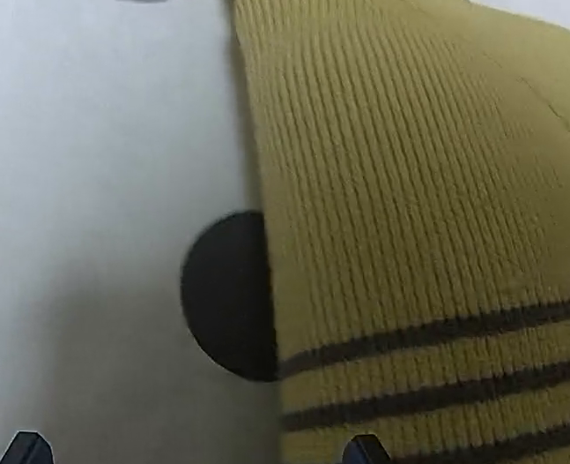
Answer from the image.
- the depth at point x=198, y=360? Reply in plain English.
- That's 0.15 metres.
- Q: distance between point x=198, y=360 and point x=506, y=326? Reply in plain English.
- That's roughly 0.09 metres.
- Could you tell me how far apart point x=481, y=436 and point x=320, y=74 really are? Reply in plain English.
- About 0.11 metres.
